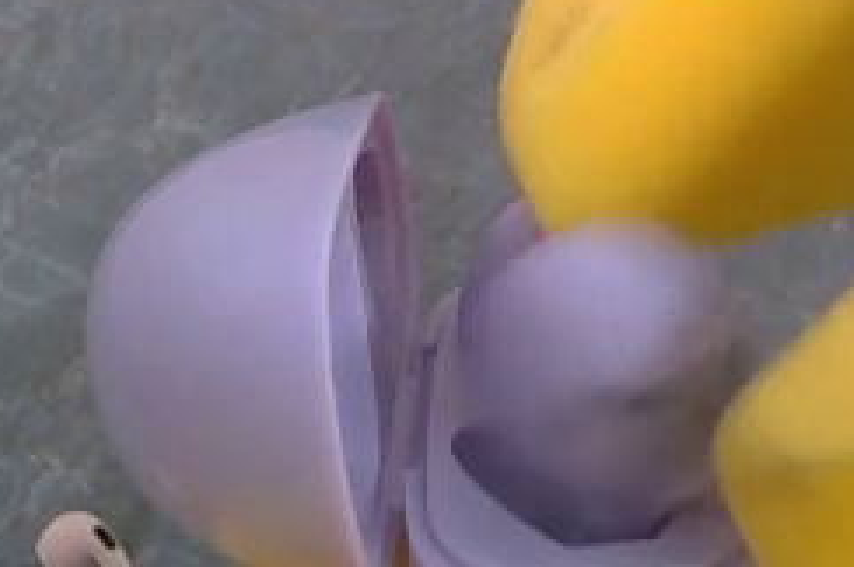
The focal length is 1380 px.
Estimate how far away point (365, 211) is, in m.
0.082
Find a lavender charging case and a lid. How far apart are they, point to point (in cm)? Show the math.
Lavender charging case: at (278, 379), depth ≈ 6.5 cm
Lid: at (253, 309), depth ≈ 6.7 cm
Difference across the image ≈ 0.3 cm
Depth difference = 6.7 − 6.5 = 0.2 cm
Straight-line distance = √(difference across the image² + depth difference²) = √(0.3² + 0.2²) = 0.4 cm
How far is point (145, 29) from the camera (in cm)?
52.1
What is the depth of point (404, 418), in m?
0.078
